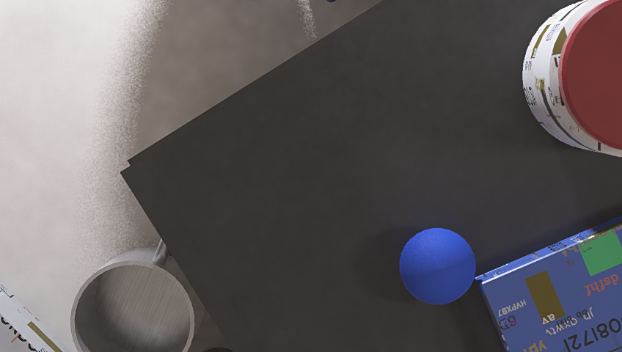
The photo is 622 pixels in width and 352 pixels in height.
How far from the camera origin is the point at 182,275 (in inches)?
43.25

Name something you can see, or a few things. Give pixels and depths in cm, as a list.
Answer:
- ball (437, 266): 83.9 cm

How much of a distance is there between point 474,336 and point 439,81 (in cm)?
14.8

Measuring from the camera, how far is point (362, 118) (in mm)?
878

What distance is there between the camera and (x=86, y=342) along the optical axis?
1.093 metres

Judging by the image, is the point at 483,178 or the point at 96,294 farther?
the point at 96,294

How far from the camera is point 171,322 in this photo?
1.168 m

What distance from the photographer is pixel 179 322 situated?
3.833ft

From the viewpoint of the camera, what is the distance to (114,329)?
1169mm

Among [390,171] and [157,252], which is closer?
[390,171]

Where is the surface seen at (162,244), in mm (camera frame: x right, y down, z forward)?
(-104, 48, 1078)

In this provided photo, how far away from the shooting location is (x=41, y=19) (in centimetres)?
116.0

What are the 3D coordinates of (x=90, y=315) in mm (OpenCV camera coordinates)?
(-164, 104, 1141)

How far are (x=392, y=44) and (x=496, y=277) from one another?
0.145m

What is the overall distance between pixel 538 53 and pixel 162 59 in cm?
41.7

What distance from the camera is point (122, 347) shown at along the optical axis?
1169 mm

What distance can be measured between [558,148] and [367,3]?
319mm

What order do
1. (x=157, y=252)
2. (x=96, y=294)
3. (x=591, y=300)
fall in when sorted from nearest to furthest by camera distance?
1. (x=591, y=300)
2. (x=157, y=252)
3. (x=96, y=294)
